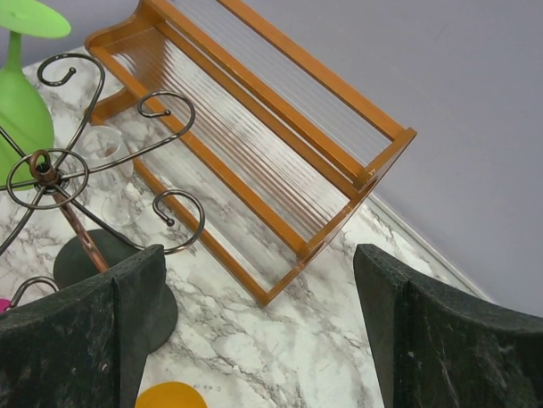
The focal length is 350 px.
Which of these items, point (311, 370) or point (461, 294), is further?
point (311, 370)

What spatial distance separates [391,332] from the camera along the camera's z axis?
104mm

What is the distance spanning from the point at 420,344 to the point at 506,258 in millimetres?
632

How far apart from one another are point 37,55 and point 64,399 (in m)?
0.90

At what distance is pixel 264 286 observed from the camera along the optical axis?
58.7 cm

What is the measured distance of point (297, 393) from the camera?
20.28 inches

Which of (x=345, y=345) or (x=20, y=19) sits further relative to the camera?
(x=345, y=345)

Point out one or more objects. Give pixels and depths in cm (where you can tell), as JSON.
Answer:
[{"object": "glass", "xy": [14, 112]}, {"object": "rack", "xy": [45, 168], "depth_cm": 26.3}]

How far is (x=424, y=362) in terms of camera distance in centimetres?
8.3

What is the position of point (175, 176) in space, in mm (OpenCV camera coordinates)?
(-181, -52, 662)

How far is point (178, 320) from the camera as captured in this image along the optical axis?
0.54 meters

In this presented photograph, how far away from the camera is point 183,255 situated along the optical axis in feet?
1.93

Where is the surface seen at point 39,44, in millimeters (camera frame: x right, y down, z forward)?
(-496, -341, 752)

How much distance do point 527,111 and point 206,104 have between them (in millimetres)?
578

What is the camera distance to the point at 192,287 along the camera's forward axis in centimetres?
56.5

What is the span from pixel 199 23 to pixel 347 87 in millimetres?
236

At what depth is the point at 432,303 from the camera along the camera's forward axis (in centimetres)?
8.1

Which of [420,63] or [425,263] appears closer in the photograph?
[420,63]
